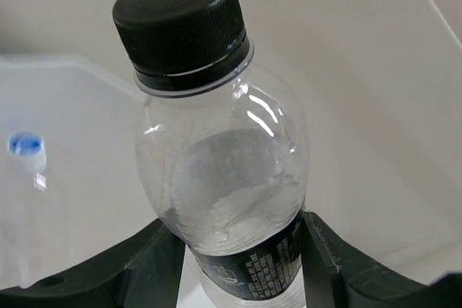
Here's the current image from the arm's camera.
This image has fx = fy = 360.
fingertips—the blue-capped bottle located at column 26, row 147 distance? Reply in plain English. Right now, the blue-capped bottle located at column 26, row 147 is 0.258 meters from the gripper tips.
